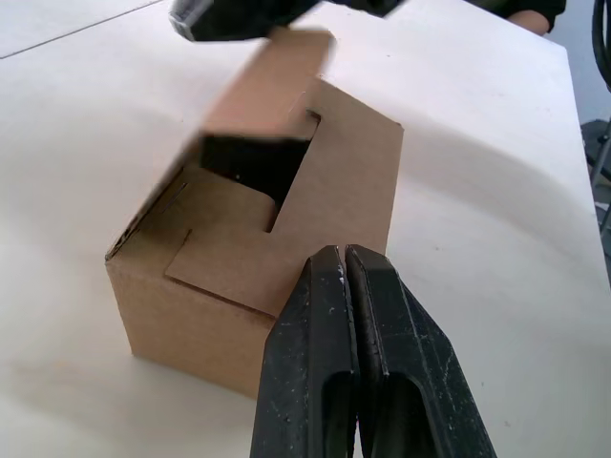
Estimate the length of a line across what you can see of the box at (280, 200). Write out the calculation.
Real size: about 12.2 cm
Endpoints: (151, 360), (360, 103)
Size in pixels = sqrt((360 - 151)^2 + (360 - 103)^2) = 331 px
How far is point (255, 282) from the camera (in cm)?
9.0
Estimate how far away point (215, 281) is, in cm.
8.7
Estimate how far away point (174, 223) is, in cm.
9.4
